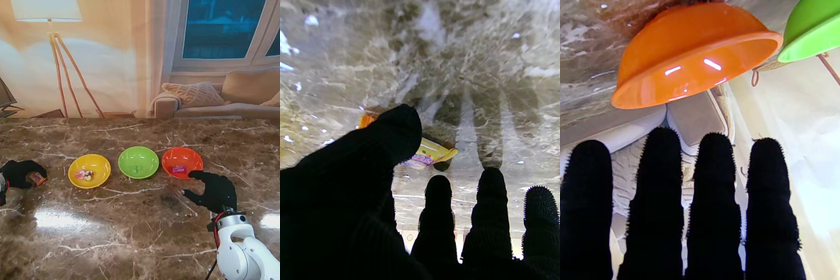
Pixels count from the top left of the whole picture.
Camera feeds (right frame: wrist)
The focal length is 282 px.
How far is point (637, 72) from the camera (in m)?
0.185
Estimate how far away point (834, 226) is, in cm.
57.5
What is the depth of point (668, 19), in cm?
18.7
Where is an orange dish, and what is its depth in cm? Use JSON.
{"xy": [684, 58], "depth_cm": 17.4}
